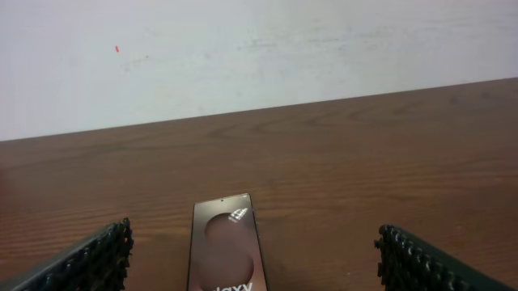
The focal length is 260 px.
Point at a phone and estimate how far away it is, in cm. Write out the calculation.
Position in the image: (225, 259)
Endpoints: (191, 242), (258, 242)
Span in pixels = 258 - 191 = 67 px
Real span ~ 7.8 cm
Depth = focal length * real span / span in pixels = 260 * 7.8 / 67 = 30.3 cm
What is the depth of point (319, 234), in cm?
30.2
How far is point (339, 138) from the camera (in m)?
0.48
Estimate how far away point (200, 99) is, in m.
0.59
